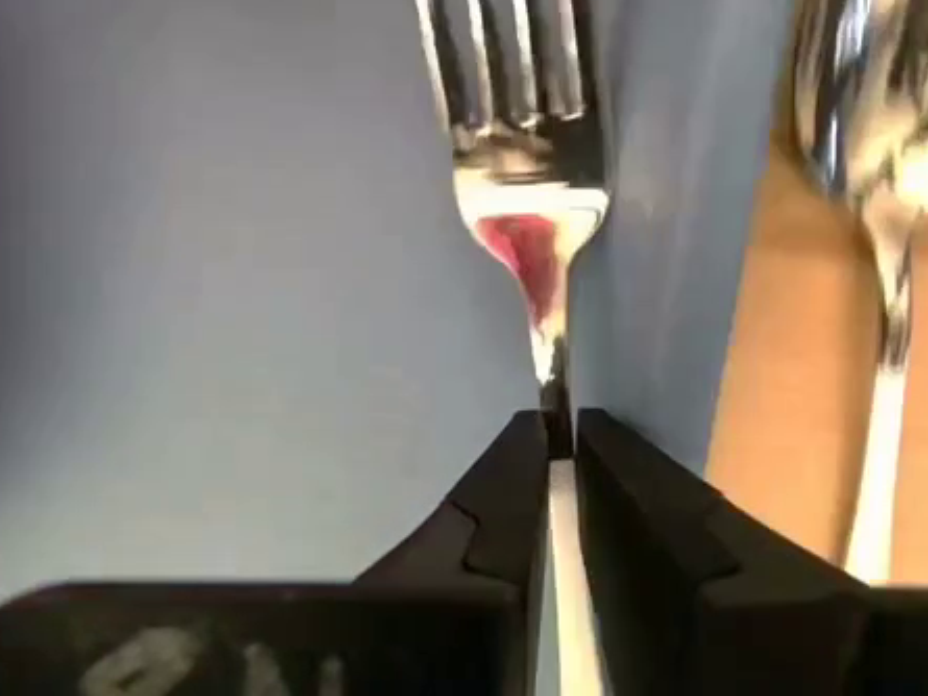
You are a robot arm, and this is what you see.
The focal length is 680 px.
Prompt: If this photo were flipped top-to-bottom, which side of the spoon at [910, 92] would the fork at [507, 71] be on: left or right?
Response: left

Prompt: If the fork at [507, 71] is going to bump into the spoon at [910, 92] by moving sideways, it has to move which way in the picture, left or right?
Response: right

